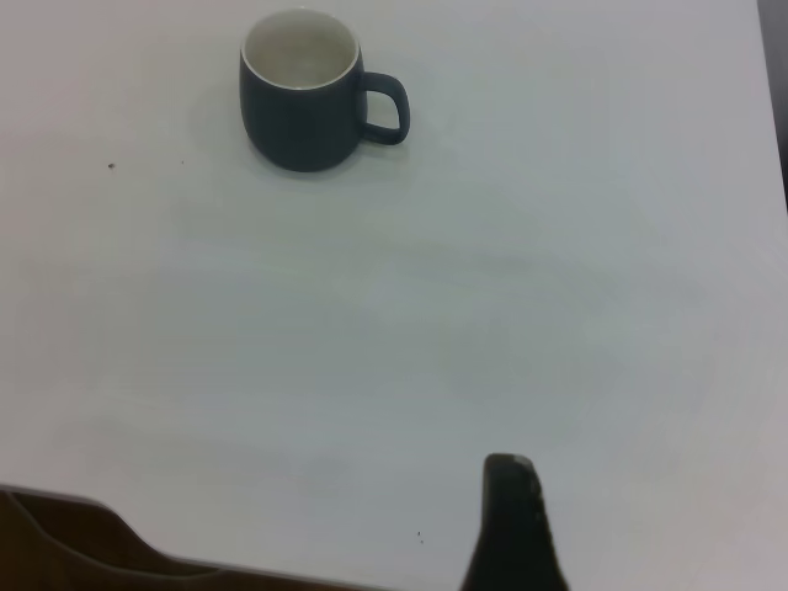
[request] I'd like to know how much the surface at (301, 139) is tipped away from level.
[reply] approx. 86 degrees
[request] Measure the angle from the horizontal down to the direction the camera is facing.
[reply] approx. 61 degrees
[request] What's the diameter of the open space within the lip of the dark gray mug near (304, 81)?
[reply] approx. 7.7 cm
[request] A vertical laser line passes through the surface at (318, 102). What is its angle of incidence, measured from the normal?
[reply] approx. 84 degrees
